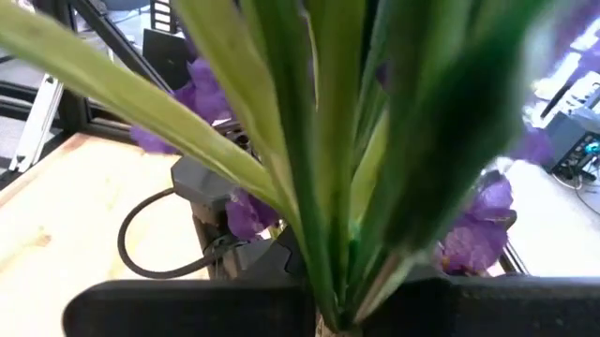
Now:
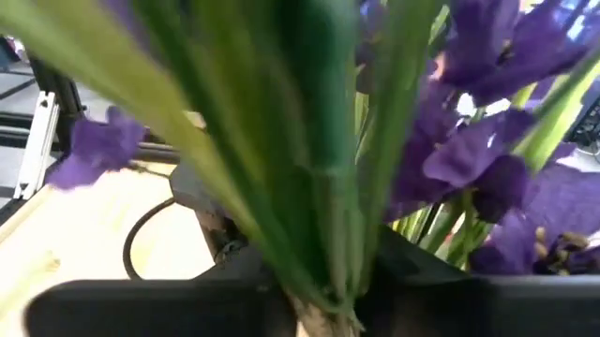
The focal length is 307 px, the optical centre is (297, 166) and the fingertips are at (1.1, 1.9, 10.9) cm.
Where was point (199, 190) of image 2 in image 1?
[200, 185]
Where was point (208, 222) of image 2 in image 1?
[203, 215]
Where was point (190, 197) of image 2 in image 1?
[191, 190]
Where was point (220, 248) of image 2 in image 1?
[211, 241]
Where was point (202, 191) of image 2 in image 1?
[203, 186]
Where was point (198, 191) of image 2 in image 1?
[199, 186]
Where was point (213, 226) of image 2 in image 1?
[208, 219]
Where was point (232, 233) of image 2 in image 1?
[223, 228]
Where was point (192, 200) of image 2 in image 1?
[192, 193]
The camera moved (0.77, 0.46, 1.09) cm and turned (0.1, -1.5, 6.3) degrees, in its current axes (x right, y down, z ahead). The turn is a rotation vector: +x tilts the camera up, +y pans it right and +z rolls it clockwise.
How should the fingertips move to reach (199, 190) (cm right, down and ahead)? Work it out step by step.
Same point in image 1: (200, 185)
Lens distortion: small, but there's too little parallax to triangulate reliably
Estimated depth ≈ 23.0 cm
Right of the camera = (x - centre x) · depth / focal length = (199 - 297) · 23.0 / 307 = -7.3 cm
Down from the camera = (y - centre y) · depth / focal length = (190 - 166) · 23.0 / 307 = 1.8 cm
Offset = (right, down, depth) - fingertips = (-7.3, 1.8, 23.0) - (1.1, 1.9, 10.9) = (-8.4, -0.1, 12.1) cm
Is that point where the fingertips would close? no
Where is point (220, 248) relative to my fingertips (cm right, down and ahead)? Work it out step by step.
Same point in image 1: (211, 241)
Lens distortion: small
Without the rotation = (211, 241) rotated by (-0.1, 1.5, -6.3) degrees = (228, 250)
Disparity in x = 228 - 220 = 8 px, too small to triangulate
Estimated depth ≈ 28.7 cm
Right of the camera = (x - centre x) · depth / focal length = (220 - 297) · 28.7 / 307 = -7.2 cm
Down from the camera = (y - centre y) · depth / focal length = (248 - 166) · 28.7 / 307 = 7.7 cm
Offset = (right, down, depth) - fingertips = (-7.2, 7.7, 28.7) - (1.1, 1.9, 10.9) = (-8.3, 5.8, 17.8) cm
Is that point where the fingertips would close? no
